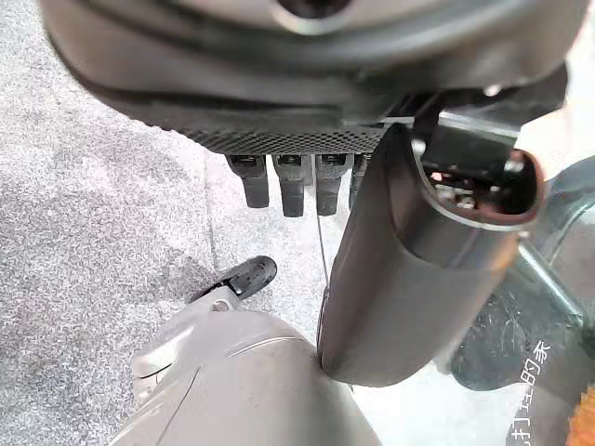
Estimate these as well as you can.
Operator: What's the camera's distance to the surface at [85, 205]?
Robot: About 52.1 centimeters.
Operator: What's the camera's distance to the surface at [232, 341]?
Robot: About 16.9 centimeters.
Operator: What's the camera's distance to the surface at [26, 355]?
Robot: About 46.9 centimeters.
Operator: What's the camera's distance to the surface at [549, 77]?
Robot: About 4.5 centimeters.
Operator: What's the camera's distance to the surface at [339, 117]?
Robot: About 5.7 centimeters.
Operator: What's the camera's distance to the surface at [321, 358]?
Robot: About 11.8 centimeters.
